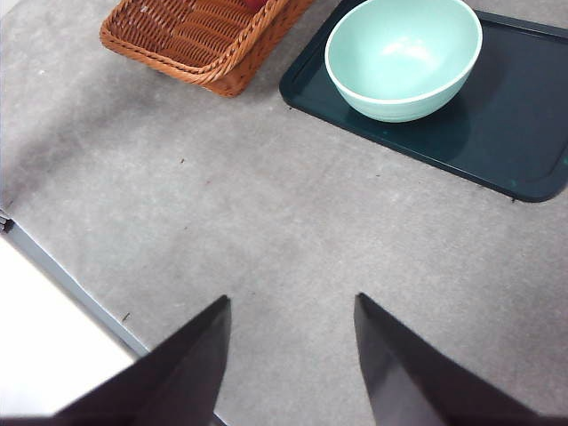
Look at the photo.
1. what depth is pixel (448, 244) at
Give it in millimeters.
298 mm
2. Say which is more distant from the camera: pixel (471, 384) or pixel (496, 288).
Pixel (496, 288)
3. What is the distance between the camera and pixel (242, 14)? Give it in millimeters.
465 mm
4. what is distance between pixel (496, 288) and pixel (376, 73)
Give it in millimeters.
213 mm
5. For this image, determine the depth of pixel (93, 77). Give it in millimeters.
510 mm
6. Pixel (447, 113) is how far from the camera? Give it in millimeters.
342 mm
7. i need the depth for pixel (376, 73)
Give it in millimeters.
369 mm
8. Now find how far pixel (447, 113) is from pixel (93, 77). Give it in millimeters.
423 mm
